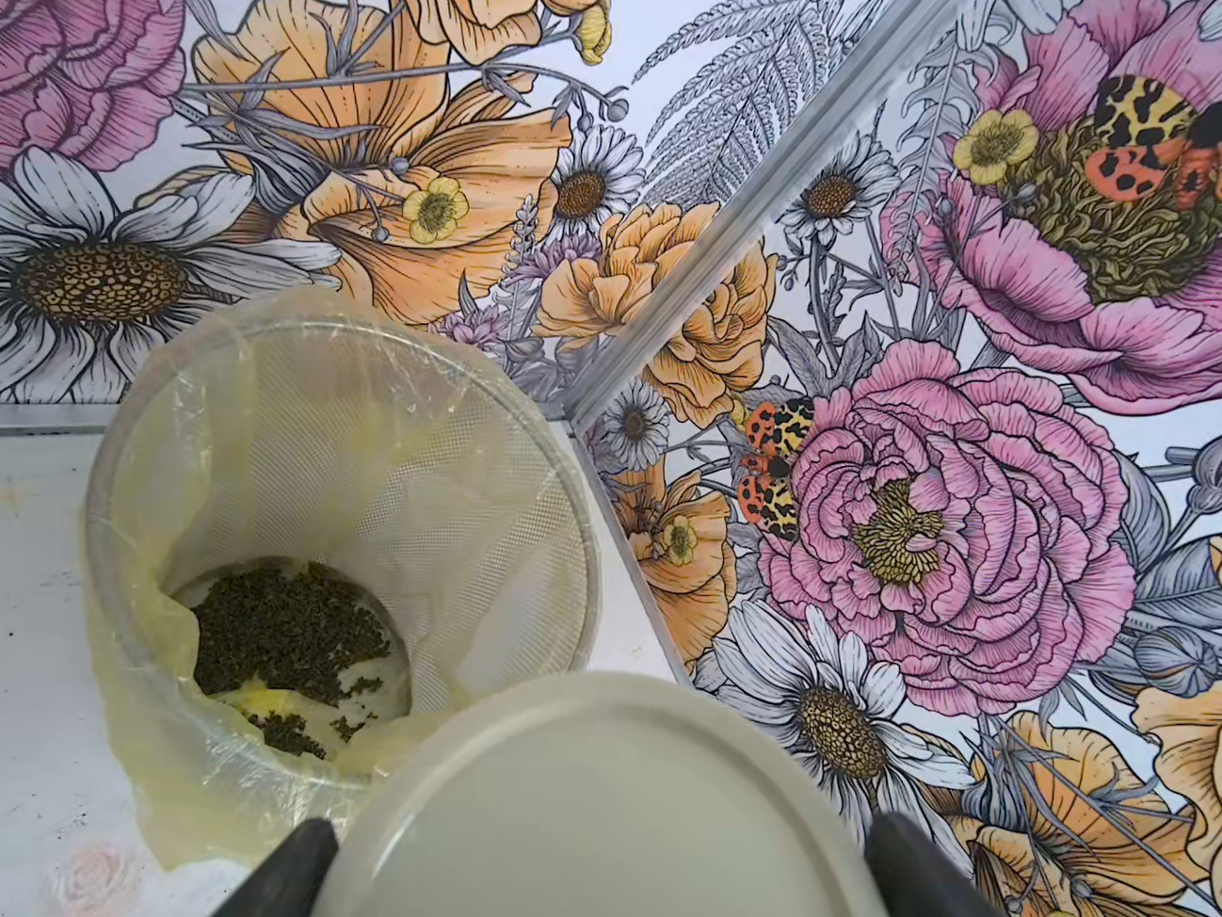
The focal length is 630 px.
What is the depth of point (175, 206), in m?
0.454
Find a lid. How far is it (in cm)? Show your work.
Position in the image: (599, 904)
Edges: (327, 877), (869, 877)
Apparent size = 869 - 327 = 542 px
Real size ≈ 7.2 cm
Distance = focal length · real size / apparent size = 630 · 7.2 / 542 = 8.4 cm
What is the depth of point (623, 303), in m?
0.804
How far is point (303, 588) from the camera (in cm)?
55.7
